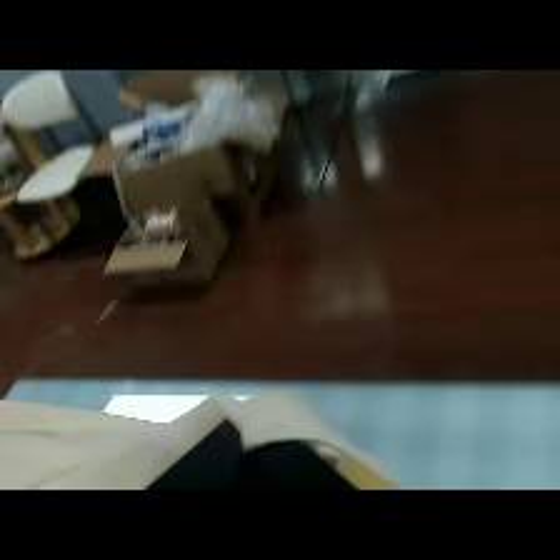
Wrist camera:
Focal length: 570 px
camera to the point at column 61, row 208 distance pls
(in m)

About 2.41 m from the camera.

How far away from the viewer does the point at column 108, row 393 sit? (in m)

It's roughly 0.95 m from the lens.

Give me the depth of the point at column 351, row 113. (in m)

About 2.42 m from the camera.

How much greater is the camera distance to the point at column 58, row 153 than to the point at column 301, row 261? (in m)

That's about 0.54 m.

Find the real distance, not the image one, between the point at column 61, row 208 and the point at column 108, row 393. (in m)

1.67 m

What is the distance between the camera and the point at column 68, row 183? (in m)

2.16 m or so.

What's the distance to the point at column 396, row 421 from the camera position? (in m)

0.72 m, roughly.

